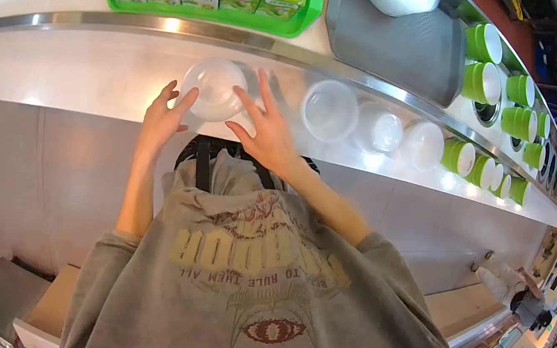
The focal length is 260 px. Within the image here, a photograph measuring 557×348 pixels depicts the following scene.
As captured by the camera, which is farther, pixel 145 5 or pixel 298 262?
pixel 145 5

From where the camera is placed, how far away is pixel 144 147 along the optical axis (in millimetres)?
352

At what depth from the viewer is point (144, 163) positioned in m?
0.348

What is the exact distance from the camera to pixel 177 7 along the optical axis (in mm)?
362

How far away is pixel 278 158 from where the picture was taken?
42.4 cm

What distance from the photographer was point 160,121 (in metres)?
0.366

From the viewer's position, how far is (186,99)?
1.265 feet

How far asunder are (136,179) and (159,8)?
0.307 m

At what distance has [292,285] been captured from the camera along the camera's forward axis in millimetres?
259

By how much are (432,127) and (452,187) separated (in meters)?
0.358

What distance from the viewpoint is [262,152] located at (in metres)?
0.422

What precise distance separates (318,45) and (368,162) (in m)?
0.373

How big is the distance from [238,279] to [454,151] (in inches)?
30.27

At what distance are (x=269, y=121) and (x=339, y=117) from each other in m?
0.260

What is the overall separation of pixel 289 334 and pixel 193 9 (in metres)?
0.493

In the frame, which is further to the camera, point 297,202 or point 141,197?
point 297,202

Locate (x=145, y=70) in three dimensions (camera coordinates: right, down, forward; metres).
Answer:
(-0.289, -0.234, 0.486)

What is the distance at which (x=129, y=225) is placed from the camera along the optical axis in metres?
0.343

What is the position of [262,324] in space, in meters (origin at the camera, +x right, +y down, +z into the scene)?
(-0.010, 0.145, 0.221)

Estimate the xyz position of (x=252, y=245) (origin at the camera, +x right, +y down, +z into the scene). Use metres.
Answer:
(-0.034, 0.096, 0.338)
